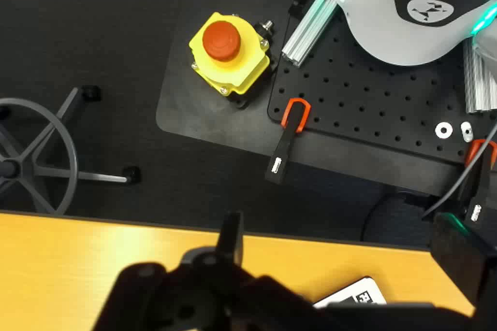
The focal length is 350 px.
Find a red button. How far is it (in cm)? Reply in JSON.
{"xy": [222, 41], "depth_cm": 35.2}
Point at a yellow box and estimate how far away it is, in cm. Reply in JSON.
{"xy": [243, 58], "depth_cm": 37.9}
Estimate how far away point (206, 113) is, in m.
0.465
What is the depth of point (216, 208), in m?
1.473
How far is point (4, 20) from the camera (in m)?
1.572
